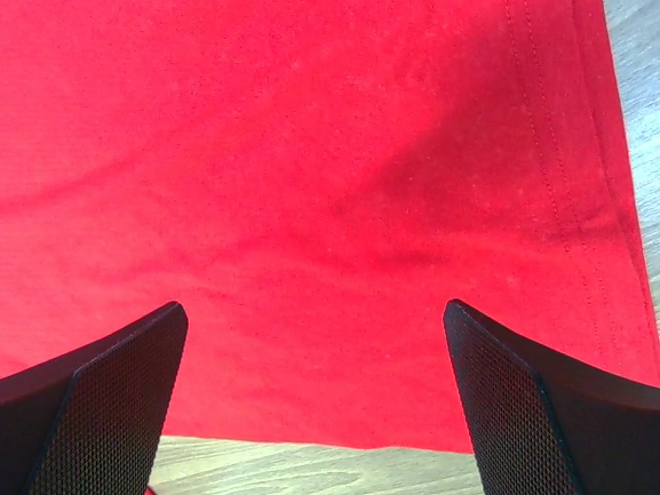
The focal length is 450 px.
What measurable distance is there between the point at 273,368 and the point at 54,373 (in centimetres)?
19.5

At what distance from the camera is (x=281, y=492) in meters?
0.331

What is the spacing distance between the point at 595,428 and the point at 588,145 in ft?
0.440

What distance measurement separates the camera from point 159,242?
262 mm

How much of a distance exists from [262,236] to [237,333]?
0.073 meters

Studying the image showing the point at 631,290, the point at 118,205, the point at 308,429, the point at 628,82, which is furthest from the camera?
the point at 308,429

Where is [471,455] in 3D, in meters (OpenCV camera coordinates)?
(0.081, 0.119, 0.254)

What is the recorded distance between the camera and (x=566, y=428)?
0.072m

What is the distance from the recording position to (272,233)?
0.232 m

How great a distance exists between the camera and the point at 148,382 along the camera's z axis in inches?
4.65

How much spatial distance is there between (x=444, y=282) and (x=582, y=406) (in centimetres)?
14.5

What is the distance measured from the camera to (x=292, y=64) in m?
0.191

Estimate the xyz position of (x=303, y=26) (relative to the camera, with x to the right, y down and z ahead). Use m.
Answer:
(-0.011, -0.090, 0.182)

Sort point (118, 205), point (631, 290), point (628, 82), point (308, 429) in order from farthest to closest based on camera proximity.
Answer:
point (308, 429), point (118, 205), point (631, 290), point (628, 82)

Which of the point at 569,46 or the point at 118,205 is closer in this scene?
the point at 569,46

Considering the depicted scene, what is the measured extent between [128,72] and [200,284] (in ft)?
0.390

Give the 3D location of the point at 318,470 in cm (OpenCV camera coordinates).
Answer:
(-0.8, 15.2, 30.4)

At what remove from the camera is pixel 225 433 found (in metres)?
0.322

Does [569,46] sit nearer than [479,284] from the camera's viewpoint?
Yes

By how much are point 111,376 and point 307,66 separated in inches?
5.64

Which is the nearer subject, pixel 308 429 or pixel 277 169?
pixel 277 169

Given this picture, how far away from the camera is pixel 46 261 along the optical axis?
305 millimetres

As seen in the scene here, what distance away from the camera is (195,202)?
24.0cm
